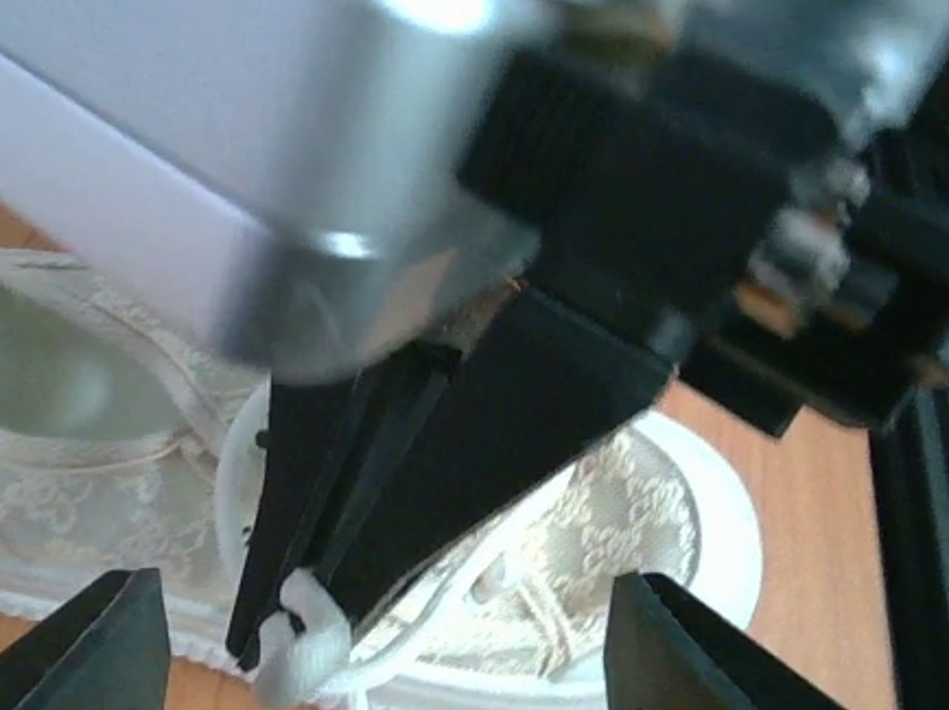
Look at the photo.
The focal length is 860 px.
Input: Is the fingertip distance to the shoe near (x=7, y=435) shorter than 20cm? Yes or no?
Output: Yes
